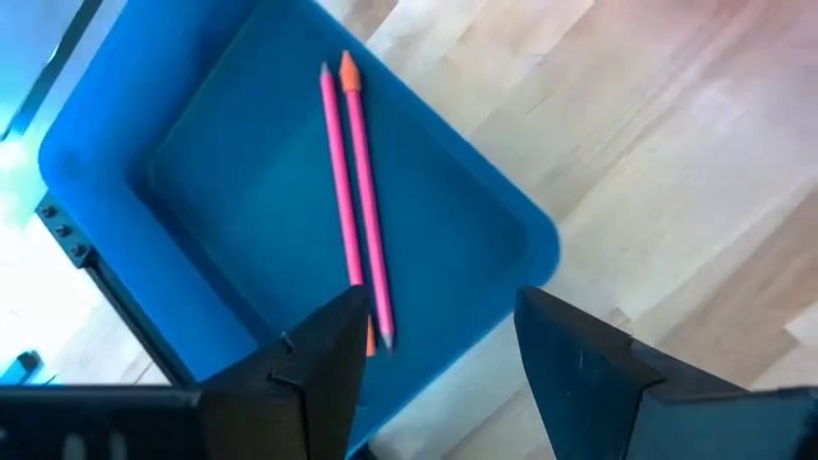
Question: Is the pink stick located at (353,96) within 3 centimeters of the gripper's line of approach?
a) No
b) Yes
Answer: a)

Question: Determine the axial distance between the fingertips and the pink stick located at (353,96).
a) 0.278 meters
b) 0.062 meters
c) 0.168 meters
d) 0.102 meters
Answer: c)

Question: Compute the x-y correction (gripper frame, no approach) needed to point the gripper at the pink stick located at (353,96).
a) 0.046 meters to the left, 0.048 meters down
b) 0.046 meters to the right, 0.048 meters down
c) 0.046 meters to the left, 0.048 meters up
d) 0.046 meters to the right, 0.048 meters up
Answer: c)

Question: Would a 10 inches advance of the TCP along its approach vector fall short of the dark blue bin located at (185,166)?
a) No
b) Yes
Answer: a)

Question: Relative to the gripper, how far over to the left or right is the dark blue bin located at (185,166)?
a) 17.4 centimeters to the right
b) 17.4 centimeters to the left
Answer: b)

